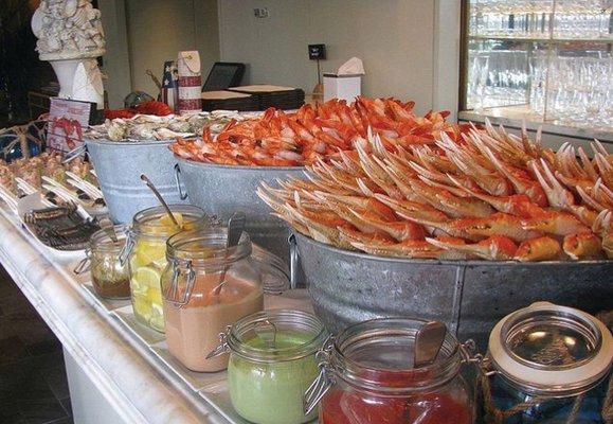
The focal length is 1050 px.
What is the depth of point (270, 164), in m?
1.446
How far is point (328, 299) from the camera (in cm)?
117.4
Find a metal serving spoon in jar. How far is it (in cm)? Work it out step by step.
Location: (231, 243)
Endpoints: (216, 295), (239, 212)
Size in pixels = √((239 − 216)² + (295 − 212)²) = 86 px
Physical size ≈ 10.0 cm
Depth = focal length × physical size / size in pixels = 1050 × 10.0 / 86 = 122.1 cm
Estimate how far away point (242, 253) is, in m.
1.215
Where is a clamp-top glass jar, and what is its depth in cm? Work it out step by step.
Location: (206, 294)
Endpoints: (192, 369), (220, 227)
Size in pixels = √((220 − 192)² + (369 − 227)²) = 145 px
Physical size ≈ 16.5 cm
Depth = focal length × physical size / size in pixels = 1050 × 16.5 / 145 = 119.5 cm
